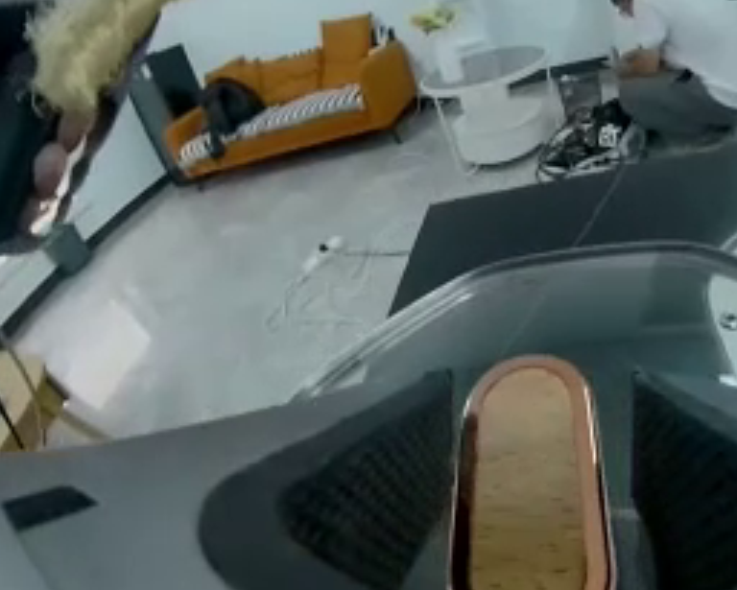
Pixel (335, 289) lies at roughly 176.7 centimeters from the camera.
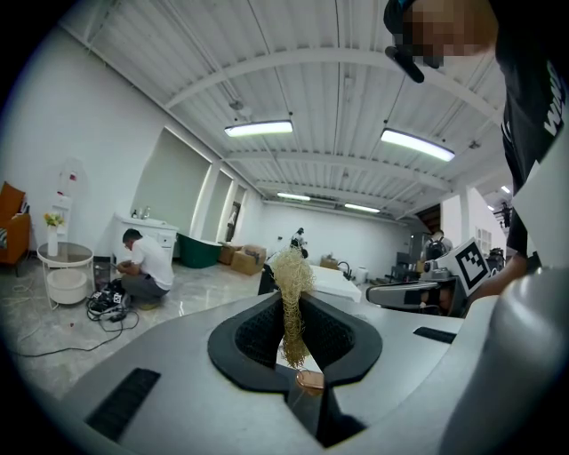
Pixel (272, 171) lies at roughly 383.5 centimeters from the camera.
